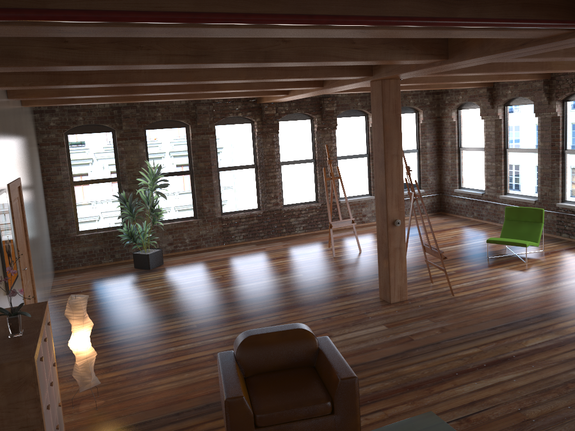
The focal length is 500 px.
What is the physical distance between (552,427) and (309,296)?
3.91 meters

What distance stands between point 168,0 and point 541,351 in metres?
5.05

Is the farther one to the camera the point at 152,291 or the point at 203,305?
the point at 152,291

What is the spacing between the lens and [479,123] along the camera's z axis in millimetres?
11791

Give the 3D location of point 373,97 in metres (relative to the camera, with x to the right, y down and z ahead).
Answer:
(1.17, -1.29, 6.76)

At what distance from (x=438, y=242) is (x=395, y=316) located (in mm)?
4048

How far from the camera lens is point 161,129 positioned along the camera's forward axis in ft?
34.2

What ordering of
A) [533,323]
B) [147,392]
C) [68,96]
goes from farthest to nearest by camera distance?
[68,96] → [533,323] → [147,392]

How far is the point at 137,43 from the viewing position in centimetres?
399

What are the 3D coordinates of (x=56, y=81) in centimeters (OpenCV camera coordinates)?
(-237, -115, 512)

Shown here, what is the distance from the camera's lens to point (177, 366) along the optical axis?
552 cm

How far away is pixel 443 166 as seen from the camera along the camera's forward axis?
42.2ft

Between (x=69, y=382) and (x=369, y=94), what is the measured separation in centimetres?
903

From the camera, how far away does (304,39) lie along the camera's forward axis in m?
4.52

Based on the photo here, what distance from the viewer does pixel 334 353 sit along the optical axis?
434 centimetres

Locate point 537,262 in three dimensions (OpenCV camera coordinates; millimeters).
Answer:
(4214, 1180, 8397)

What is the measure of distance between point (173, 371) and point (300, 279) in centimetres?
329

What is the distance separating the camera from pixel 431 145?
12.8m

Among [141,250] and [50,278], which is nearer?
[50,278]

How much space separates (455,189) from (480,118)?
189cm

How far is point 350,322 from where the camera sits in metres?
6.39

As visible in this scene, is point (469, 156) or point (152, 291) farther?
point (469, 156)

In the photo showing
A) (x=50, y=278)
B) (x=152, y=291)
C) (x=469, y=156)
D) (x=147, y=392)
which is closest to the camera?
(x=147, y=392)
